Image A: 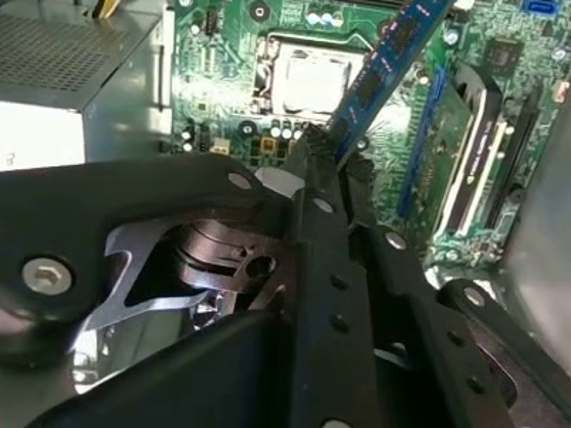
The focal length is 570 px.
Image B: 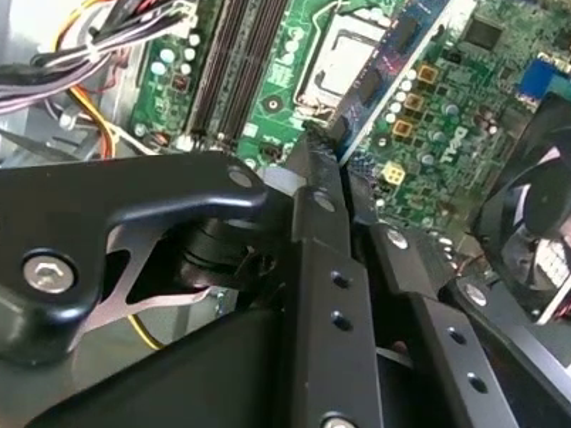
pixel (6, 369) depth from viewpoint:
6.9 cm.
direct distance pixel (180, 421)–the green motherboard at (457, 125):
33.2 cm.
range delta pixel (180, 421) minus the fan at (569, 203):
-20.1 cm.
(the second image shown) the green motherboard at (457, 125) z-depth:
36.3 cm.
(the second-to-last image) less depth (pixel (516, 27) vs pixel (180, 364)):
Pixel (180, 364).
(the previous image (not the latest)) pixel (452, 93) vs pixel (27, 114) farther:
Pixel (452, 93).
